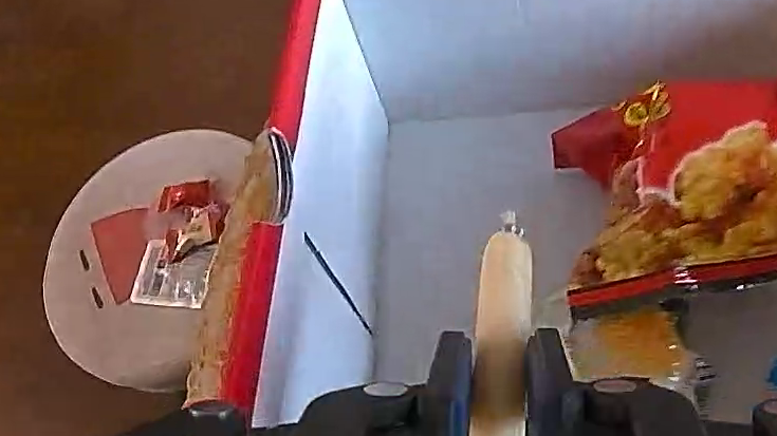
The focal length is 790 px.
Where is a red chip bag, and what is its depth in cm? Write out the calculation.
Position in the image: (714, 204)
Edges: (699, 82), (731, 285)
Size in pixels = √((731 − 699)² + (285 − 82)²) = 206 px
Real size ≈ 6.6 cm
Distance from the camera = focal length × real size / size in pixels = 790 × 6.6 / 206 = 25.3 cm
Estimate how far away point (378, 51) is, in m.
0.303
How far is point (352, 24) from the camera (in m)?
0.290
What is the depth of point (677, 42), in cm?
29.8
